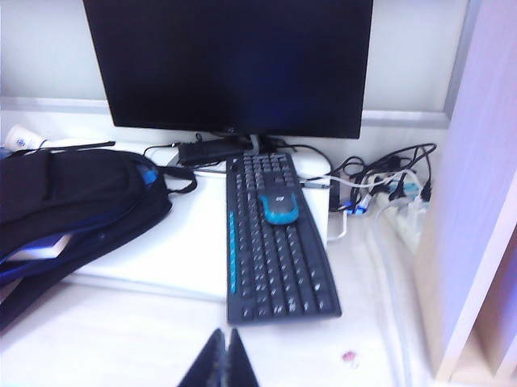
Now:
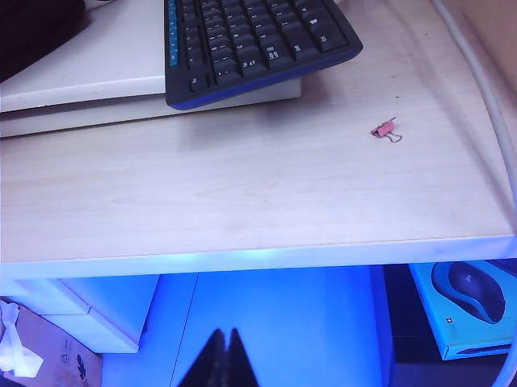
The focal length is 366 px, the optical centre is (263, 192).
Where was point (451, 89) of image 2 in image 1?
[393, 334]
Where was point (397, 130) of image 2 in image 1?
[356, 358]
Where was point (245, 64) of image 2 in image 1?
[275, 309]
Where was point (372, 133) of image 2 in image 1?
[341, 357]
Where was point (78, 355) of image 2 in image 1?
out of view
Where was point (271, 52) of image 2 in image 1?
[291, 304]
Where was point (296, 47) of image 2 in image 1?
[305, 305]
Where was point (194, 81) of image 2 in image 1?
[245, 313]
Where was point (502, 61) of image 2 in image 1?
[425, 324]
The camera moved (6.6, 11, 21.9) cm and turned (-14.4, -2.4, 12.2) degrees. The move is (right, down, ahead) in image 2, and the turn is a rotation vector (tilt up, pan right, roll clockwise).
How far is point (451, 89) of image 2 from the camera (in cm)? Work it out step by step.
Same point in image 1: (393, 334)
Lens distortion: small
Without the rotation = (393, 334) rotated by (14.4, 2.4, -12.2) degrees = (420, 207)
Parallax in y = 207 - 89 = 118 px
Pixels from centre = 207 - 192 = 15 px
Depth = (focal length * move down - pixels from centre * move ahead) / parallax = (366 * 11 - 15 * 21.9) / 118 = (4026 - 328.5) / 118 = 3697.5 / 118 = 31.3 cm
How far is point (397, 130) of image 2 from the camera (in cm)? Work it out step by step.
Same point in image 1: (356, 358)
Lens distortion: small
Without the rotation = (356, 358) rotated by (14.4, 2.4, -12.2) degrees = (387, 236)
Parallax in y = 236 - 130 = 106 px
Pixels from centre = 236 - 192 = 44 px
Depth = (focal length * move down - pixels from centre * move ahead) / parallax = (366 * 11 - 44 * 21.9) / 106 = (4026 - 963.6) / 106 = 3062.4 / 106 = 28.9 cm
